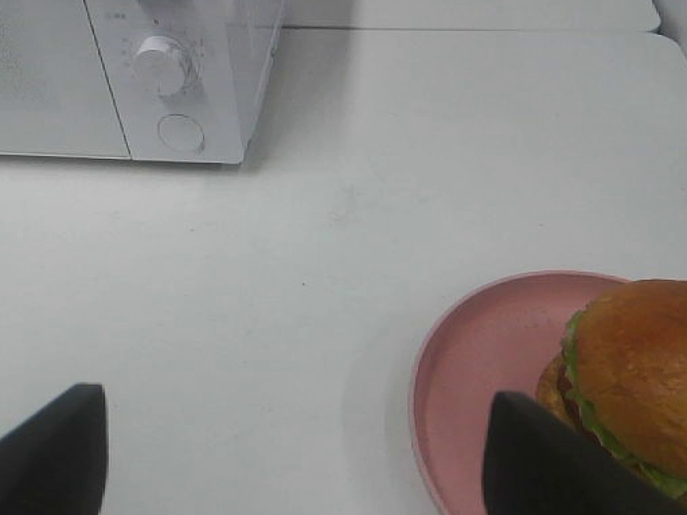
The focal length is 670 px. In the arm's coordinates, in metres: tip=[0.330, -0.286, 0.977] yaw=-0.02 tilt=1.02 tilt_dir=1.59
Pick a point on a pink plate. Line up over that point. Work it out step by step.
Pink plate: at (476, 367)
Spot straight below the gripper: below the image
Gap right in the image ~ 0.094 m
Gap up in the image ~ 0.142 m
Image right, in the arm's axes = (cos(yaw), sin(yaw)) = (cos(-0.02), sin(-0.02)) = (1.000, -0.020)
Image up, in the arm's axes = (-sin(yaw), cos(yaw)) = (0.020, 1.000)
Move = gap right * image right + gap up * image up = 0.094 * (1.000, -0.020) + 0.142 * (0.020, 1.000) = (0.097, 0.140) m
Target = tip + move = (0.330, -0.286) + (0.097, 0.140) = (0.427, -0.146) m
Length of the move = sqrt(0.097**2 + 0.140**2) = 0.170 m
Lined up already (within 0.02 m)? 0.170 >= 0.02, so no
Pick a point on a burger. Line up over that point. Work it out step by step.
Burger: at (660, 381)
Spot straight below the gripper: below the image
Gap right in the image ~ 0.147 m
Gap up in the image ~ 0.084 m
Image right, in the arm's axes = (cos(yaw), sin(yaw)) = (cos(-0.02), sin(-0.02)) = (1.000, -0.020)
Image up, in the arm's axes = (-sin(yaw), cos(yaw)) = (0.020, 1.000)
Move = gap right * image right + gap up * image up = 0.147 * (1.000, -0.020) + 0.084 * (0.020, 1.000) = (0.149, 0.081) m
Target = tip + move = (0.330, -0.286) + (0.149, 0.081) = (0.479, -0.205) m
Length of the move = sqrt(0.149**2 + 0.081**2) = 0.170 m
Lined up already (within 0.02 m)? 0.170 >= 0.02, so no
